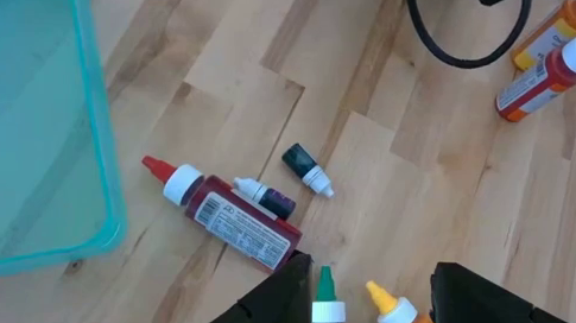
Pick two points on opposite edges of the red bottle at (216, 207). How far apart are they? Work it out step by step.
True size ≈ 3.3 cm
Edges: (204, 226), (231, 185)
Size in pixels = √((231 − 204)² + (226 − 185)²) = 49 px
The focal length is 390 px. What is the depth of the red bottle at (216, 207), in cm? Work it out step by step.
Depth = focal length × true size / size in pixels = 390 × 3.3 / 49 = 26.3 cm
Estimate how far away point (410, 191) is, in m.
0.33
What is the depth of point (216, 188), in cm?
25.8
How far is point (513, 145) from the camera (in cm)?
37.0
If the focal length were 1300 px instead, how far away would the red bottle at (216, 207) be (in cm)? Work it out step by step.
Depth = focal length × true size / size in pixels = 1300 × 3.3 / 49 = 87.6 cm
